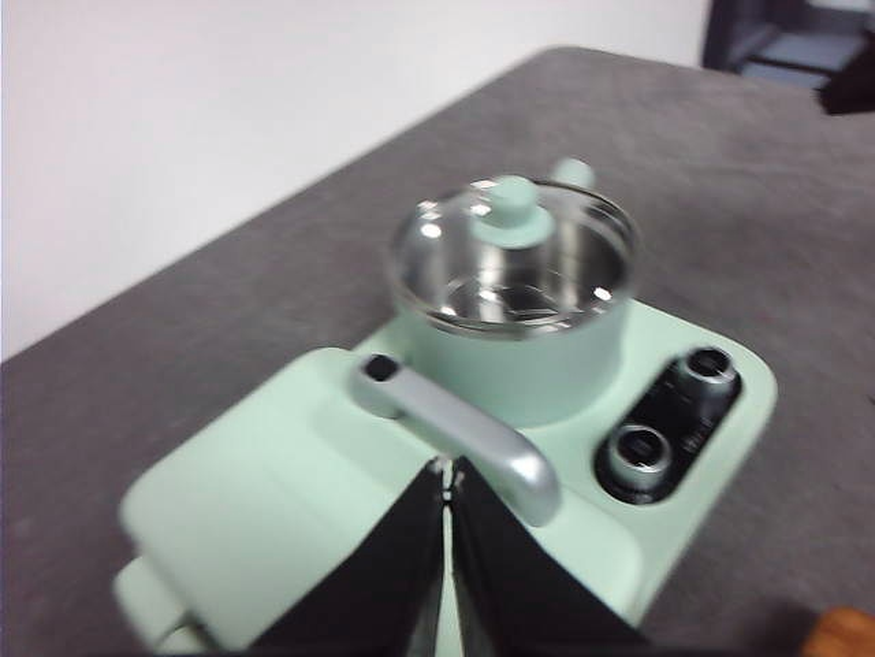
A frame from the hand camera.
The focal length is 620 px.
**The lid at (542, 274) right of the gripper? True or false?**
true

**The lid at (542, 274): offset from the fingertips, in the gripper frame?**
6.5 centimeters right / 4.5 centimeters down / 31.4 centimeters forward

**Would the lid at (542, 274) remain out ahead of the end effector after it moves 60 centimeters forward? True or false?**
false

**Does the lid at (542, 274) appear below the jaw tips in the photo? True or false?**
false

